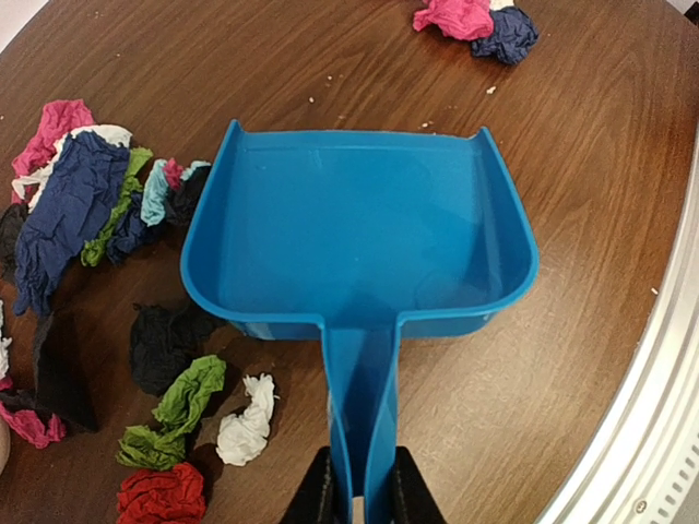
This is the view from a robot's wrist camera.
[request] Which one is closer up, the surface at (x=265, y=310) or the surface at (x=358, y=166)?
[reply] the surface at (x=265, y=310)
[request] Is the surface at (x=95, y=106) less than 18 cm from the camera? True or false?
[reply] false
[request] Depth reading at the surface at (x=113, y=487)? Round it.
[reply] 18 cm
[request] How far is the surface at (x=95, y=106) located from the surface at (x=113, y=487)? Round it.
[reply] 28 cm
